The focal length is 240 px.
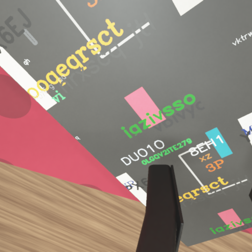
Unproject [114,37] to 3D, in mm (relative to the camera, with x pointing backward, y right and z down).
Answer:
(-88, -4, -33)

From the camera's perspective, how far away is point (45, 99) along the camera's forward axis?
10.6 centimetres

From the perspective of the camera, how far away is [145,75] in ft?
0.313

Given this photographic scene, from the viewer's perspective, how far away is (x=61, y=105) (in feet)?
0.350

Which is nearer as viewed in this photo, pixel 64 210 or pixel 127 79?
pixel 127 79

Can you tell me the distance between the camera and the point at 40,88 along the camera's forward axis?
0.103m

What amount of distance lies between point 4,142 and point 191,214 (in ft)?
0.398

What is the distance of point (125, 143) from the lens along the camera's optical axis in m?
0.117

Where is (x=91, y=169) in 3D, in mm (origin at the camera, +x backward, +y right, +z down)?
(-151, -22, 28)

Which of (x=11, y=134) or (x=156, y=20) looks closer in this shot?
(x=156, y=20)

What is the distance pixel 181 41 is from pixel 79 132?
6.2 cm

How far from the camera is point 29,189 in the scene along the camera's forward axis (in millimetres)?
168

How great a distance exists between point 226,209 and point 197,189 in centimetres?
2.6

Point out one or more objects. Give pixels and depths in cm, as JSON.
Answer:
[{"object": "book", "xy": [163, 90], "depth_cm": 9.9}]

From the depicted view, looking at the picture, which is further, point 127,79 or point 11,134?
point 11,134

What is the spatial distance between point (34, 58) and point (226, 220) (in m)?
0.140

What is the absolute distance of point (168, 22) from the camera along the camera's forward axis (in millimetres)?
84

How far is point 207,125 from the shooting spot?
0.350 ft
